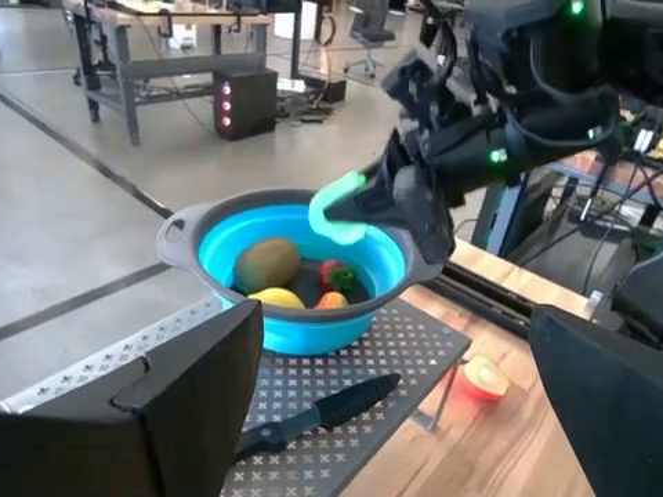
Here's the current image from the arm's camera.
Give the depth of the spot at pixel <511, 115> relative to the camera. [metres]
0.277

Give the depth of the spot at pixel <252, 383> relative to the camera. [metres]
0.099

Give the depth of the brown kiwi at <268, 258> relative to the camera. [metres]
0.423

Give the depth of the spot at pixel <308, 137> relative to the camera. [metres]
3.711

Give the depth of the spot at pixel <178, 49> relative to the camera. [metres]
3.539

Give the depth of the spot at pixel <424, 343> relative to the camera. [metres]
0.414

